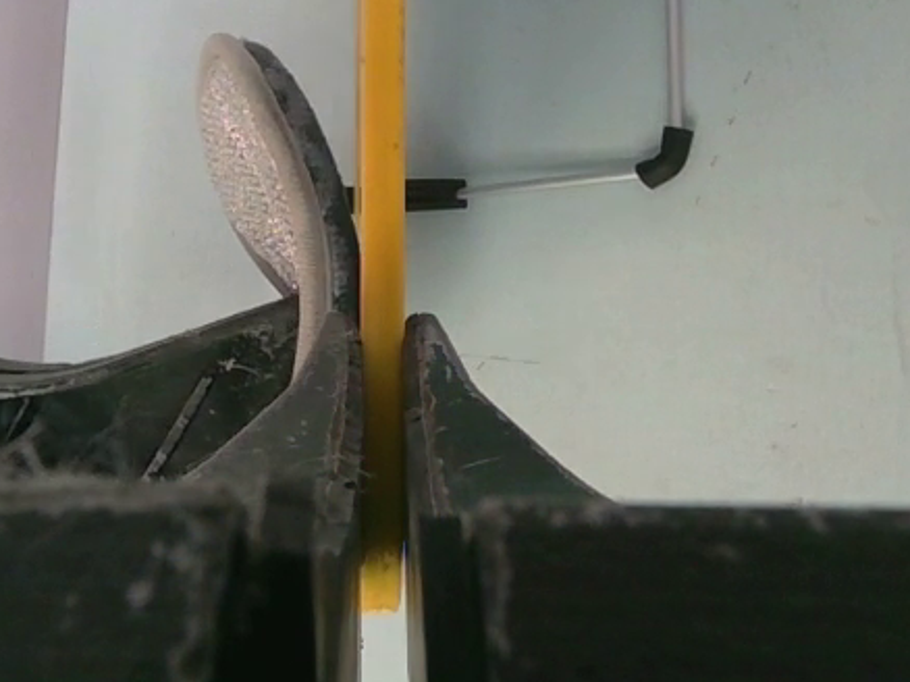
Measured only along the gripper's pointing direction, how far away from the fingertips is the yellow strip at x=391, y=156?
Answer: 0.9 centimeters
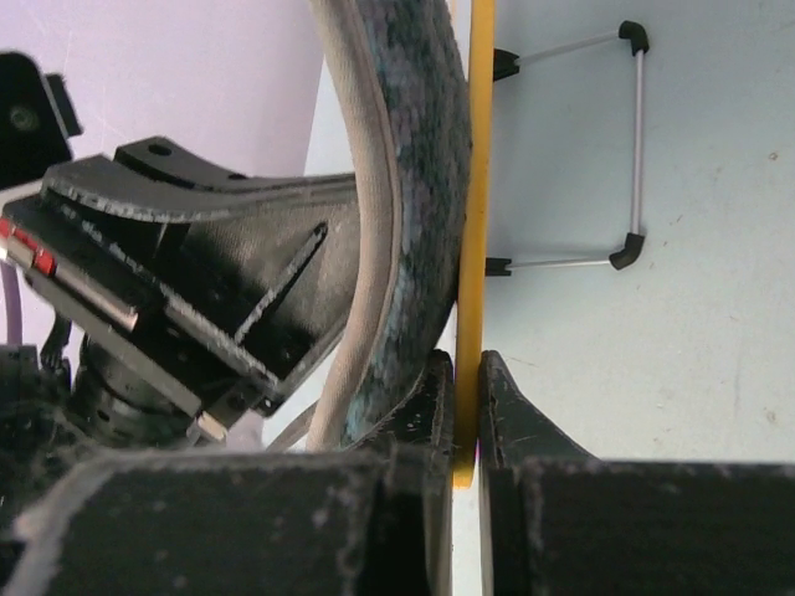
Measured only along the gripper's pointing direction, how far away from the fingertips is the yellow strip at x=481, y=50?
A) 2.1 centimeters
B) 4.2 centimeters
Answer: B)
